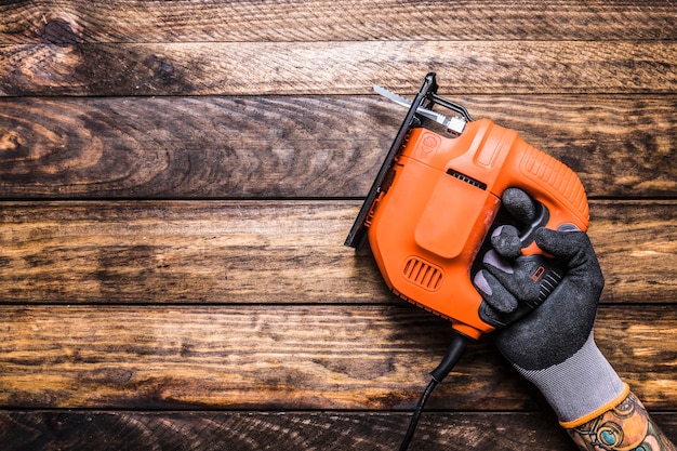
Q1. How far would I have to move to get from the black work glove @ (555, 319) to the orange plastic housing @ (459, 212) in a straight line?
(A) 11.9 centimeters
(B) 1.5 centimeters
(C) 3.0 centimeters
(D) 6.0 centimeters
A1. (A)

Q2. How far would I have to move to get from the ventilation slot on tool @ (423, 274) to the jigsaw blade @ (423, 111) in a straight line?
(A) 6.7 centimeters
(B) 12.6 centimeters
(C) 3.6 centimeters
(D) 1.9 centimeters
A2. (B)

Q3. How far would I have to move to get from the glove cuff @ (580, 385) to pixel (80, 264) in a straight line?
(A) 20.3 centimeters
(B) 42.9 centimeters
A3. (B)

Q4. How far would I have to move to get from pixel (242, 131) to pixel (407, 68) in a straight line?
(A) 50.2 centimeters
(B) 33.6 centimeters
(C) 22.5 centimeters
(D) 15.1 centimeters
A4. (D)

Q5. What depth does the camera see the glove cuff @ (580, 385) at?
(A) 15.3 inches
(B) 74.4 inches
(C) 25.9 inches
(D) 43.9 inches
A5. (C)

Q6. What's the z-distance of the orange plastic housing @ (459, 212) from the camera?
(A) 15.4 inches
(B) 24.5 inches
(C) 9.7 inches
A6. (B)

